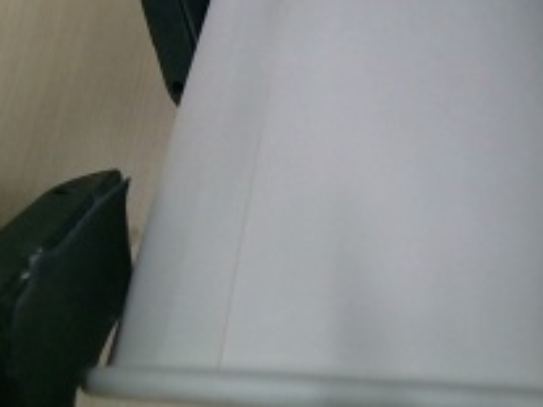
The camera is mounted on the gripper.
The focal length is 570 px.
Let me check the distance from the cup at (379, 174) to the point at (421, 53). Tell me briefly.
About 0.8 inches.
Can you estimate how far the point at (198, 24) is from the point at (61, 263)? Tell me briefly.
About 2.5 inches, straight-line.
Is the separation between the cup at (379, 174) and the camera under 1 inch? Answer yes or no.
no
Give the depth of the point at (148, 51) relative to the camera. Answer in a sentence.
It's about 8.6 inches away.
Tell me how much more distant the point at (198, 24) is than the point at (421, 53). Tell me briefly.
By about 1.6 inches.
